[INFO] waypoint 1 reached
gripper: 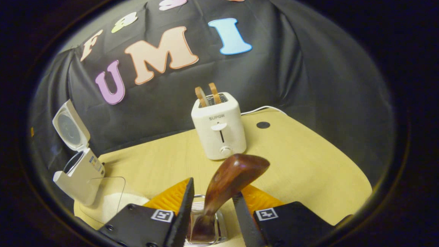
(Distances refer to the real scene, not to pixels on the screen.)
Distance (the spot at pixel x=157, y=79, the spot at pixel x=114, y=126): 47.0 centimetres
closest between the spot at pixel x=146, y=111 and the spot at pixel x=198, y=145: the spot at pixel x=198, y=145
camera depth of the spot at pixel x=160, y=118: 65.9 centimetres
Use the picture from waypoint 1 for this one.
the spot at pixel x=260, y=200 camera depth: 8.8 centimetres
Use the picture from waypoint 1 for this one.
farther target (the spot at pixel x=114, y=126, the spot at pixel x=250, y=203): the spot at pixel x=114, y=126
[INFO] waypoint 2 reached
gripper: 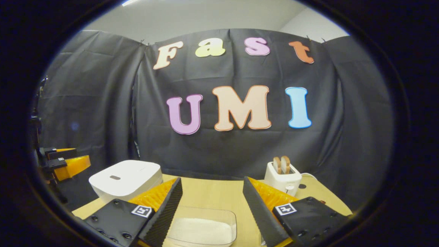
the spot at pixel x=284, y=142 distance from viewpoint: 71.1 centimetres
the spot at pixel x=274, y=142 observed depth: 73.2 centimetres
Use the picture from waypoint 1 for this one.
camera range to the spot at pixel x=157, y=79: 56.3 centimetres
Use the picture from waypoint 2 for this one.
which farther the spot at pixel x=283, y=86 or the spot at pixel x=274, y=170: the spot at pixel x=283, y=86
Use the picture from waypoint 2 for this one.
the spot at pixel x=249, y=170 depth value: 76.1 centimetres
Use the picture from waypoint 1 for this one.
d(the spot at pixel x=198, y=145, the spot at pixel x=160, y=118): 36.4 centimetres
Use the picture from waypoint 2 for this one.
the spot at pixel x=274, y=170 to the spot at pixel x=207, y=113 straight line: 55.6 centimetres
